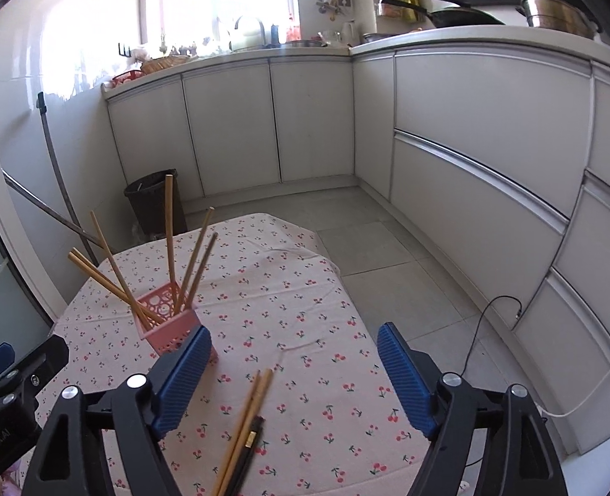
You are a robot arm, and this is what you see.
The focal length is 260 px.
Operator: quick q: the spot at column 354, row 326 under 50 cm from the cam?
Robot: Yes
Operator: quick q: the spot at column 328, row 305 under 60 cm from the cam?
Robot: Yes
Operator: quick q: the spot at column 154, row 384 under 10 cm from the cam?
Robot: Yes
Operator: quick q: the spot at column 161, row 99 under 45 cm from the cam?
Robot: No
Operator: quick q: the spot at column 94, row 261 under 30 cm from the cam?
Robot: No
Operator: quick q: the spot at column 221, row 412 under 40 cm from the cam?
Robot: Yes
